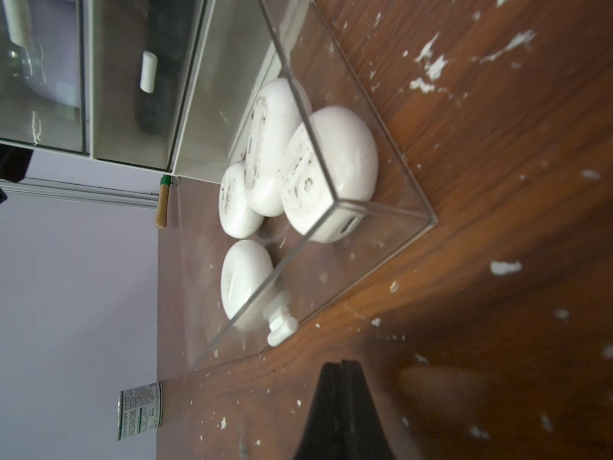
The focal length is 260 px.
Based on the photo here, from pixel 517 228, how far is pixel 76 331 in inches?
32.24

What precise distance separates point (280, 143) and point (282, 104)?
0.020 m

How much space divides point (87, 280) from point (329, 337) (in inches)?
30.45

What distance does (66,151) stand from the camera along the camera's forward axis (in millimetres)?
196

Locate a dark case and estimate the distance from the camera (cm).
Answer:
(153,99), 18.0 cm

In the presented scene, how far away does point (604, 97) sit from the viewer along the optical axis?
0.173 feet

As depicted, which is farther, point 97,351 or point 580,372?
point 97,351

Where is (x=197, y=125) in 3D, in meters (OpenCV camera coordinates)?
(-0.080, -0.073, 0.200)

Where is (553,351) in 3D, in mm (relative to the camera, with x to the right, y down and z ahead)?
(60, 27, 56)

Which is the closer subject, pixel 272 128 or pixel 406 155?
pixel 406 155

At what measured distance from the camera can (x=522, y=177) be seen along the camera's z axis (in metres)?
0.065

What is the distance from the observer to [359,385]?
3.03 inches

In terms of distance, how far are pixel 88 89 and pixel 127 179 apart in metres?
0.766

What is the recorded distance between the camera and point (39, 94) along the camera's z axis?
0.548 feet

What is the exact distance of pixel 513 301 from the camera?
0.064 m

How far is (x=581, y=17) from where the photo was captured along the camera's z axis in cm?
5.7

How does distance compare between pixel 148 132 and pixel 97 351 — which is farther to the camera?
pixel 97 351

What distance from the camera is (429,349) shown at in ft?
0.272
